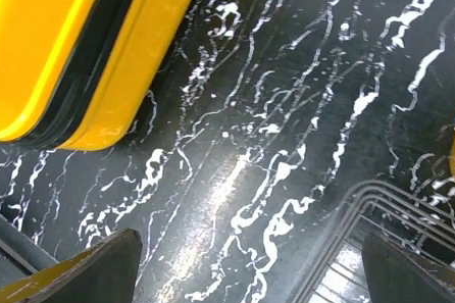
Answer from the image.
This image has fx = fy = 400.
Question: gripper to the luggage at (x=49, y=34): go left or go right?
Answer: left

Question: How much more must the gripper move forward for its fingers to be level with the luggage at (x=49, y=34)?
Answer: 22.4 cm

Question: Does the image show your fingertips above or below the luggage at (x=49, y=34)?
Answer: below

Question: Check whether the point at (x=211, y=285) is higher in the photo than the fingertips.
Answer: no

